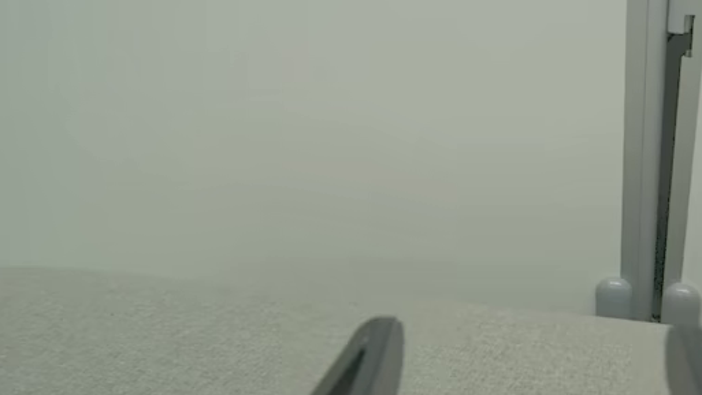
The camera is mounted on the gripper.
Which is more close to camera, the surface at (687, 146) or the surface at (273, 48)? Answer in a sentence.
Answer:
Of the surface at (687, 146) and the surface at (273, 48), the one in front from the camera's view is the surface at (687, 146).
Let me know the depth of the surface at (413, 86). I need it in cm. Answer in a sentence.
Answer:
The surface at (413, 86) appears at a camera distance of 69.5 centimetres.
What is the Euclidean distance between the surface at (174, 207) and the surface at (505, 171)? I need it in cm. Answer in a sentence.
Answer:
Measured in 3D, the distance from the surface at (174, 207) to the surface at (505, 171) is 44.5 centimetres.
camera to the surface at (698, 213) longer than camera to the surface at (174, 207)? True or false?
Answer:
False
Please determine how far apart the surface at (698, 213) and the surface at (273, 48) are. I need it in cm. Answer in a sentence.
Answer:
The 3D distance between the surface at (698, 213) and the surface at (273, 48) comes to 46.4 centimetres.
What is the depth value of the surface at (413, 74)? I need it in cm. Answer in a sentence.
Answer:
The camera sees the surface at (413, 74) at a depth of 69.0 centimetres.
Taking depth into account, what's the distance between the surface at (413, 74) and the surface at (687, 146)? I need it in cm. Answer in a sentence.
Answer:
Going straight from the surface at (413, 74) to the surface at (687, 146) covers 27.6 centimetres.
What's the range from the camera to the surface at (505, 171)? I need it in cm. Answer in a sentence.
Answer:
The surface at (505, 171) sits 67.5 centimetres from the camera.
